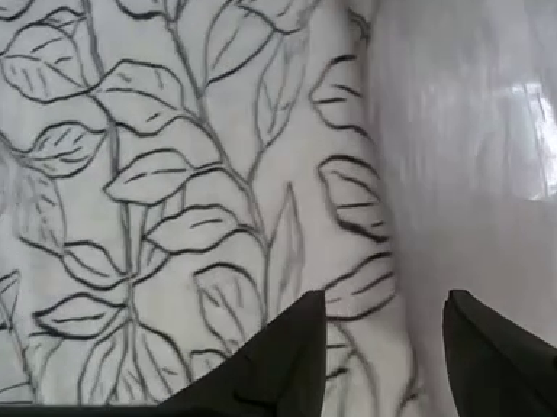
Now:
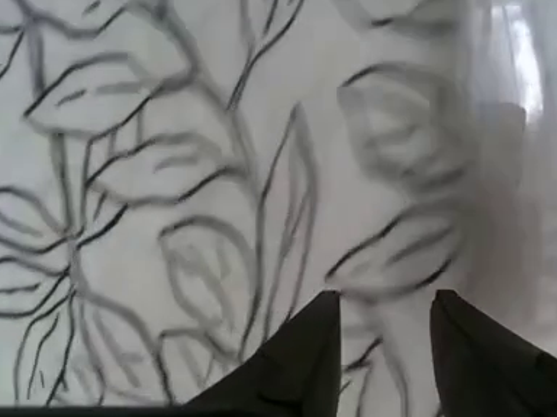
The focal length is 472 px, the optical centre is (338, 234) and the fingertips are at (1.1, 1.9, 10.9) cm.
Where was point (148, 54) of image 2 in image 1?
[190, 148]
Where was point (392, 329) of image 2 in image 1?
[361, 342]
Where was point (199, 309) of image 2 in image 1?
[220, 332]
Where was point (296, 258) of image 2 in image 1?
[291, 292]
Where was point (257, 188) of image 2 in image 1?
[264, 241]
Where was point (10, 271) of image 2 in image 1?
[83, 303]
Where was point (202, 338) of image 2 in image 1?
[222, 355]
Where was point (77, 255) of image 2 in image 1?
[132, 291]
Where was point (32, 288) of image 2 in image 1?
[98, 317]
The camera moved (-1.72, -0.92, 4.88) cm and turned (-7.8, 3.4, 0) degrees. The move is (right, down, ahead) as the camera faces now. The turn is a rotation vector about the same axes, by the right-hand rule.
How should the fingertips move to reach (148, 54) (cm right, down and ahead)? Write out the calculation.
Match in image 1: (190, 148)
Lens distortion: small
Without the rotation = (190, 148) rotated by (7.8, -3.4, 0) degrees = (153, 77)
Shift in y = 77 - 54 = 23 px
Pixels from centre = 77 - 234 = -157 px
Depth = (focal length * move down - pixels from centre * move ahead) / shift = (472 * (-0.92) - (-157) * 4.88) / 23 = (-434.24 - (-766.16)) / 23 = 331.92 / 23 = 14.4 cm
Right of the camera = (x - centre x) * depth / focal length = (148 - 338) * 14.4 / 472 = -5.8 cm
Down from the camera = (y - centre y) * depth / focal length = (54 - 234) * 14.4 / 472 = -5.5 cm
Offset = (right, down, depth) - fingertips = (-5.8, -5.5, 14.4) - (1.1, 1.9, 10.9) = (-6.9, -7.4, 3.5) cm
Between the fingers? no
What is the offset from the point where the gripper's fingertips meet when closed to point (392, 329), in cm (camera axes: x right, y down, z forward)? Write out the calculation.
Match in image 1: (361, 342)
Lens distortion: small
Without the rotation = (361, 342) rotated by (7.8, -3.4, 0) degrees = (333, 276)
Shift in x = 333 - 392 = -59 px
Pixels from centre = 333 - 338 = -5 px
Depth = (focal length * move right - pixels from centre * move ahead) / shift = (472 * (-1.72) - (-5) * 4.88) / (-59) = (-811.84 - (-24.4)) / (-59) = -787.44 / (-59) = 13.3 cm
Right of the camera = (x - centre x) * depth / focal length = (392 - 338) * 13.3 / 472 = 1.5 cm
Down from the camera = (y - centre y) * depth / focal length = (329 - 234) * 13.3 / 472 = 2.7 cm
Offset = (right, down, depth) - fingertips = (1.5, 2.7, 13.3) - (1.1, 1.9, 10.9) = (0.4, 0.8, 2.4) cm
Between the fingers? no
